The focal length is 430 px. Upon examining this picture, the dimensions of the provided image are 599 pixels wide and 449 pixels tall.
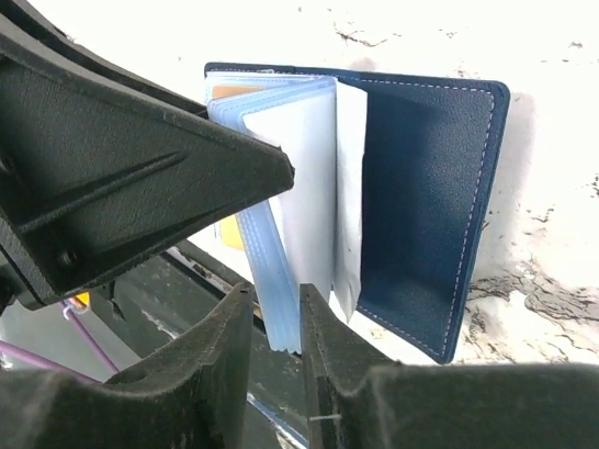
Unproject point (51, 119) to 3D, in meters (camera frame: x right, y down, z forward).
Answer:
(-0.064, -0.027, 0.110)

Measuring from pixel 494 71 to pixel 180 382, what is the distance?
0.142 metres

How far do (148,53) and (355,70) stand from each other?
0.149 m

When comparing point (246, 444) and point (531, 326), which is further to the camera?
point (246, 444)

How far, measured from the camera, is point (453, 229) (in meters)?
0.157

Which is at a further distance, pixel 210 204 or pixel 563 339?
pixel 563 339

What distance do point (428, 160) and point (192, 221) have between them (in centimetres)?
8.6

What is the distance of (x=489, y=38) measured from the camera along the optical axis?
14.7cm

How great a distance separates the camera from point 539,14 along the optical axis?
13.7 cm

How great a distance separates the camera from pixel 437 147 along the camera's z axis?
0.500 feet

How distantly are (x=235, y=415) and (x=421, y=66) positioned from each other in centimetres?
13.8

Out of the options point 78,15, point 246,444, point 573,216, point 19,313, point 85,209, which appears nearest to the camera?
point 85,209

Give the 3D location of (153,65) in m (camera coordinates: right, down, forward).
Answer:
(-0.089, -0.097, 0.262)

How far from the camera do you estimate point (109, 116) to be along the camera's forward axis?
0.114m

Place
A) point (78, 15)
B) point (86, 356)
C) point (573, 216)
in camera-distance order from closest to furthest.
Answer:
point (573, 216) < point (78, 15) < point (86, 356)

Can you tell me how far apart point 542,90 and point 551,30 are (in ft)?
0.059

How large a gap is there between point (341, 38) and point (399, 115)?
1.85 inches

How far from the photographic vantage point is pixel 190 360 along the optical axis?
0.082 metres

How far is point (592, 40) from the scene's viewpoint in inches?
5.15

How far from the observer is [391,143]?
165 millimetres

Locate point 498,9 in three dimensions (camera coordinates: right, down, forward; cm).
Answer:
(6.5, -7.1, 14.3)

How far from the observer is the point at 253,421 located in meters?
0.305

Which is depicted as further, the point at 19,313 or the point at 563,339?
the point at 19,313
